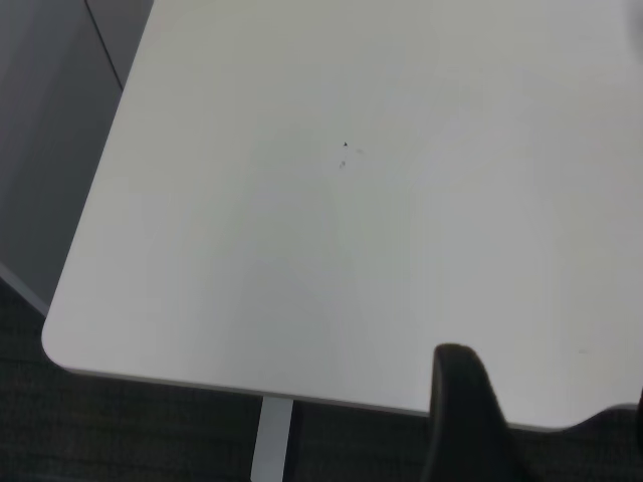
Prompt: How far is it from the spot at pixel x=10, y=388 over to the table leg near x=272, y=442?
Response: 621 mm.

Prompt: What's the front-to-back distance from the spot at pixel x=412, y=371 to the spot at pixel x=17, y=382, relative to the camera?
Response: 955 mm.

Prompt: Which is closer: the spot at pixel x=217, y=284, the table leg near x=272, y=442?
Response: The spot at pixel x=217, y=284.

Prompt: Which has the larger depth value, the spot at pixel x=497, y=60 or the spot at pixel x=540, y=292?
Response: The spot at pixel x=497, y=60.

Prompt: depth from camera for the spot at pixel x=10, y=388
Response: 1427 mm.

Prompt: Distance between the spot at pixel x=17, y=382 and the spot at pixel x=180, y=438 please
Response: 410 mm.

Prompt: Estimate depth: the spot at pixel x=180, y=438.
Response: 1371 mm.

